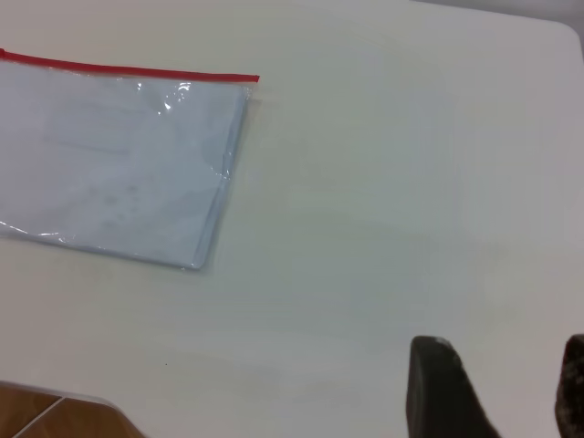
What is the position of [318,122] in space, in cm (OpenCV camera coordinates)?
(3.3, -10.9, 60.0)

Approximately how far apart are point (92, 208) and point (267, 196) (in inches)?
6.62

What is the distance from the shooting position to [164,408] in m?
0.445

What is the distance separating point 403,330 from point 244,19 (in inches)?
16.51

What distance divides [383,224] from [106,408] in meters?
0.294

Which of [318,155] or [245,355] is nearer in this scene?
[245,355]

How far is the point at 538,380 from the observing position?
468 millimetres

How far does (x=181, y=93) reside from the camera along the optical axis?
613 mm

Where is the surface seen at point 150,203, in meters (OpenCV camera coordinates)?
(-0.133, -0.020, 0.540)

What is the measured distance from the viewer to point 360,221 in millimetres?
539

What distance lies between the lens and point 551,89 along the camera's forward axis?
0.637m

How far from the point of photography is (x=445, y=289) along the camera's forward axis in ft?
1.661

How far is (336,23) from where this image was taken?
0.679m

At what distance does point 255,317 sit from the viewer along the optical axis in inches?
19.12

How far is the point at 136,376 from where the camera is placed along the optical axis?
1.499 feet

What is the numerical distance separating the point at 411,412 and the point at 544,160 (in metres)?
0.536

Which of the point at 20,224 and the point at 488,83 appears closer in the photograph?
the point at 20,224

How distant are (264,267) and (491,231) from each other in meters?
0.223

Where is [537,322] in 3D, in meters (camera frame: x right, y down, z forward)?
(0.220, 0.087, 0.494)

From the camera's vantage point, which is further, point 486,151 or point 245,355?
point 486,151

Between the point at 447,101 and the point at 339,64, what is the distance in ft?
0.424
